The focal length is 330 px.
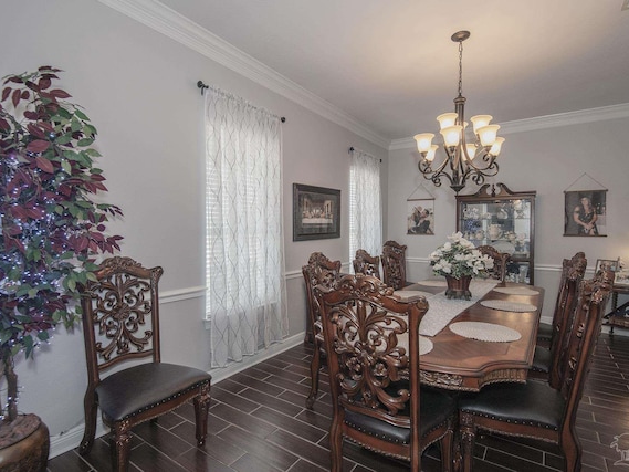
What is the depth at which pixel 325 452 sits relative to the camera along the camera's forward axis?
6.66 feet

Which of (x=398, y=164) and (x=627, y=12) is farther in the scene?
(x=398, y=164)

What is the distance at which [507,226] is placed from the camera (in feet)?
15.8

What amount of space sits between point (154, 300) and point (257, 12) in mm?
2175

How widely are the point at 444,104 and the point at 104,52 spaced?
3655 mm

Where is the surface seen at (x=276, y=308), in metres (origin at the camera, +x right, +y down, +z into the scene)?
(-0.39, 0.76, 3.49)

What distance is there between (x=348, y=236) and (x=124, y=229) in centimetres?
312

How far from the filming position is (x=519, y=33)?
2626 millimetres

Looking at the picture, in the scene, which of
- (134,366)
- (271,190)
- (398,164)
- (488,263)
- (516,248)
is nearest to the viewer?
(134,366)

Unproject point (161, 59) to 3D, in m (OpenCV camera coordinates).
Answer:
(-1.15, -1.34, 2.55)

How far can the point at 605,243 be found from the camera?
433 cm

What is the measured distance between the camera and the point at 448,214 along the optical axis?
5.46 meters

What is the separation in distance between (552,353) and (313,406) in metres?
1.77

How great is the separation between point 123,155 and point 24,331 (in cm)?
131

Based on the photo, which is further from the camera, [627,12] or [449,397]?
[627,12]

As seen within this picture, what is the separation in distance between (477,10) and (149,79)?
2421 millimetres

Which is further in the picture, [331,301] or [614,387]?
[614,387]

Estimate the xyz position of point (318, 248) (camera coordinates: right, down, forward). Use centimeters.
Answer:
(6, 16, 428)

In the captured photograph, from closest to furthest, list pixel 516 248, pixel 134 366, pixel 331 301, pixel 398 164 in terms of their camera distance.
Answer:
pixel 331 301 < pixel 134 366 < pixel 516 248 < pixel 398 164

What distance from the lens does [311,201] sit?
4095 mm

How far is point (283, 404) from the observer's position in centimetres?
261

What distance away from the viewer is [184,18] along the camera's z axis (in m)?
2.55

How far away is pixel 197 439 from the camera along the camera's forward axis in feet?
6.94
